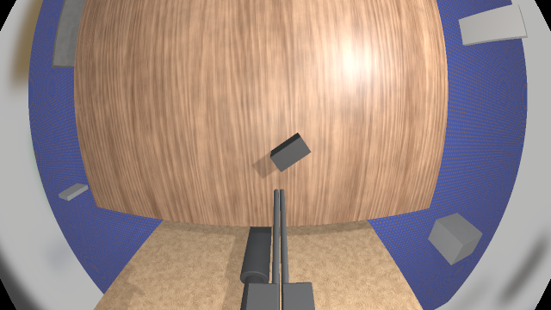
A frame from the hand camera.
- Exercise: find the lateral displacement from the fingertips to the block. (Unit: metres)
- Best guess: 0.021 meters right.
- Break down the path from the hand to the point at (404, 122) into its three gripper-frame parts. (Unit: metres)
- 0.297 meters right, 0.008 meters up and 0.238 meters forward, relative to the hand.
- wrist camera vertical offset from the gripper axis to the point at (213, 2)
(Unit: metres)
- About 0.268 meters up.
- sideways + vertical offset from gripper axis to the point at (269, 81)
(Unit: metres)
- Correction is 0.018 meters left and 0.077 meters up.
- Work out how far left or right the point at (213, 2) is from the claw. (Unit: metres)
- It's 0.139 meters left.
